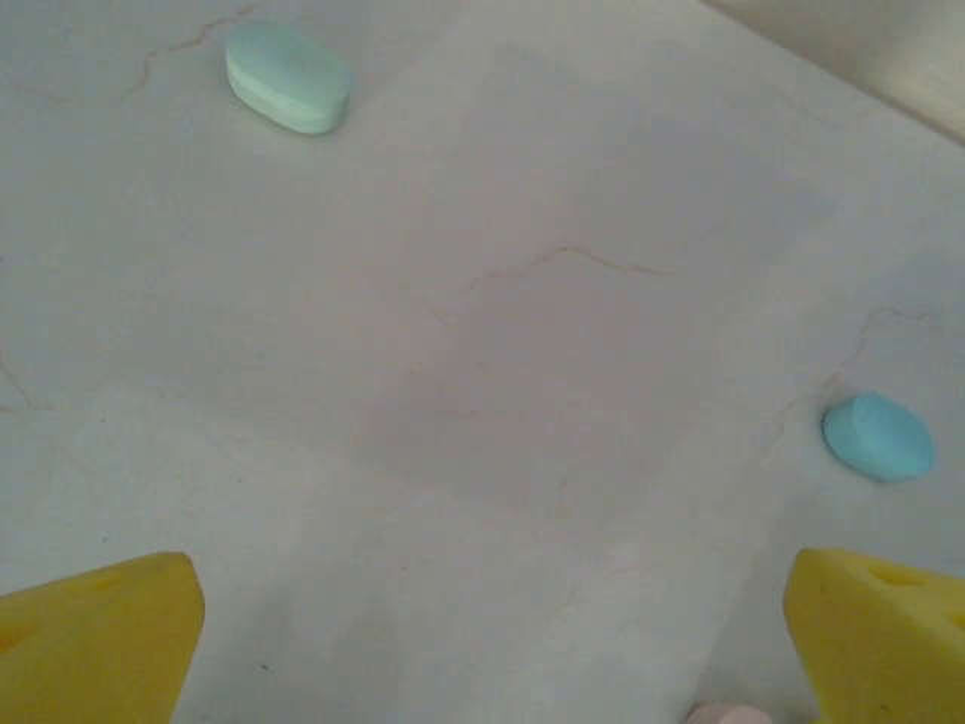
A grasp on the pale blue case at pixel (878,438) requires a jaw opening of about 6.2 centimetres.
The distance of the pale blue case at pixel (878,438) from the mint case at pixel (290,79) is about 35.1 centimetres.
Of the pale blue case at pixel (878,438) and the mint case at pixel (290,79), the one farther from the camera is the pale blue case.
